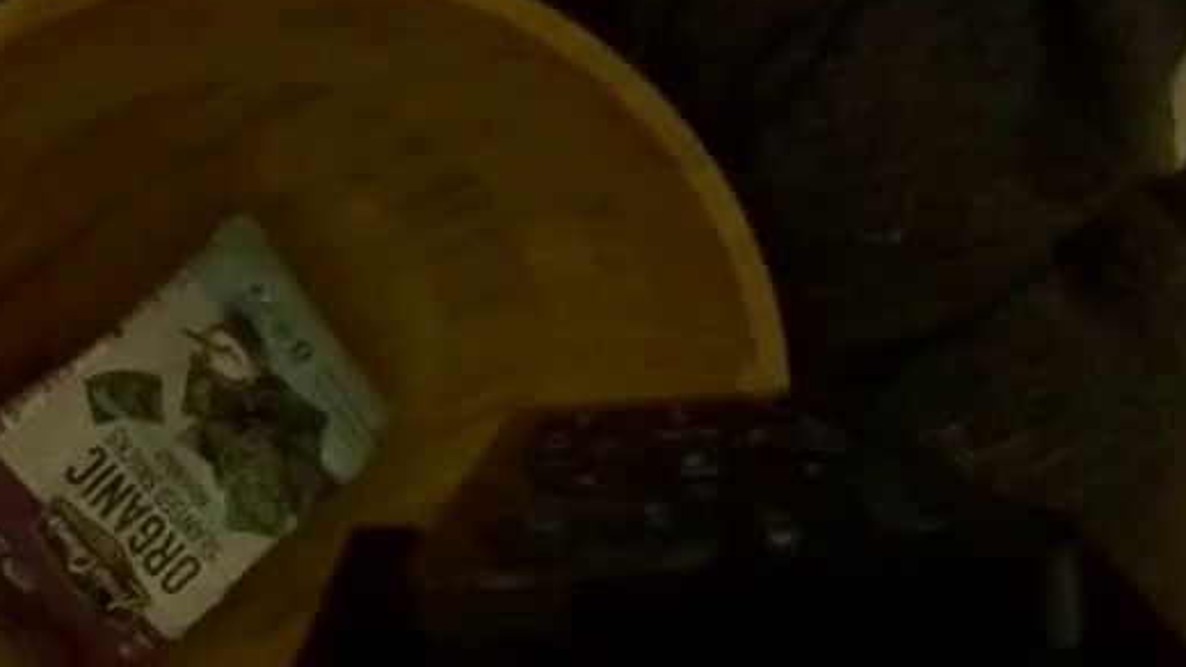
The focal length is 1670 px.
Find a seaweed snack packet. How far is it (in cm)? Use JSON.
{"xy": [170, 453], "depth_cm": 51.4}
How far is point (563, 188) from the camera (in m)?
0.478
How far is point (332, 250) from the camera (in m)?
0.537
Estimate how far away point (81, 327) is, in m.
0.523
